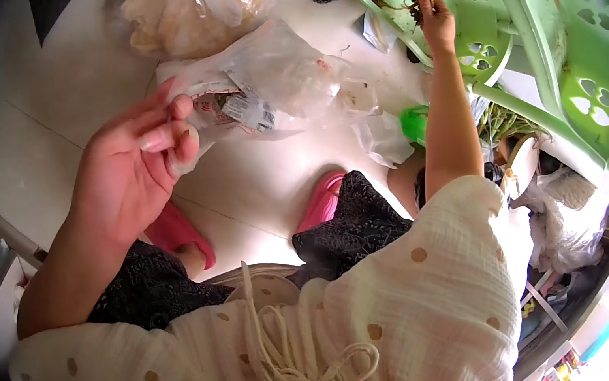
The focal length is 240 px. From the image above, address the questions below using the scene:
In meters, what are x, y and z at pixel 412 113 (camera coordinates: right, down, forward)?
(0.255, -0.183, 0.514)

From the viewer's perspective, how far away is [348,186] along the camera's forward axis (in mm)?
354

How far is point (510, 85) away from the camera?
1.251 ft

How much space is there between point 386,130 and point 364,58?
0.182 metres

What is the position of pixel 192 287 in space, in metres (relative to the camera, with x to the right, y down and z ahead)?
(-0.162, 0.138, 0.303)

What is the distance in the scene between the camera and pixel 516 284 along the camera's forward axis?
1.090ft

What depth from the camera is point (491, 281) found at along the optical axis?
148 millimetres

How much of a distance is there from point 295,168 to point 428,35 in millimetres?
396

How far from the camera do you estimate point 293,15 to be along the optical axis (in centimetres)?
38.1

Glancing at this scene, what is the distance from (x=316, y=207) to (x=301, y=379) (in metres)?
0.491

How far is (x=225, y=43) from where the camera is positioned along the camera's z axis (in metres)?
0.336

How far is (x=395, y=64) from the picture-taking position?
1.543 ft

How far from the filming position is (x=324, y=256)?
0.274m

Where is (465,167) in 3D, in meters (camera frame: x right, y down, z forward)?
(0.210, -0.031, 0.267)

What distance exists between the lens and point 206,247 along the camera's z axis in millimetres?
572

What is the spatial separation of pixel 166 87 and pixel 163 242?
0.442 meters
